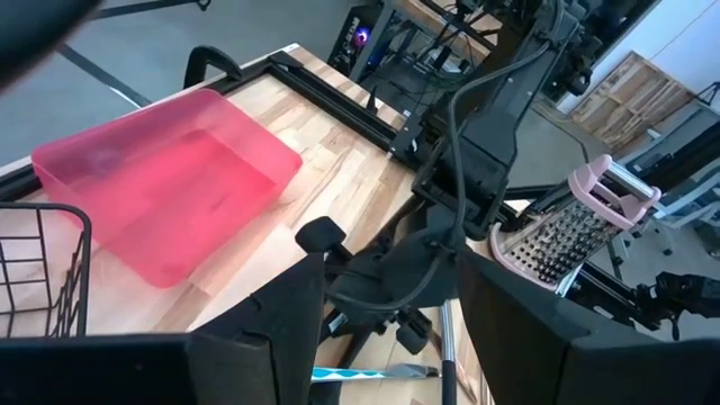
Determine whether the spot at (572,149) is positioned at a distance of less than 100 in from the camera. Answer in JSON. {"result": false}
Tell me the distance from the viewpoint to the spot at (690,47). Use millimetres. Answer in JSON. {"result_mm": 4021}
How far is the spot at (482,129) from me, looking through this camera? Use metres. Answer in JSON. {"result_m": 0.348}
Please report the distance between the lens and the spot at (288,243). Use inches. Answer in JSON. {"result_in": 20.1}
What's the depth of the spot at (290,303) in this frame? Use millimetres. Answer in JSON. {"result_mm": 71}
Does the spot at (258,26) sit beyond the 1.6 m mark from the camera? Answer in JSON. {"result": true}
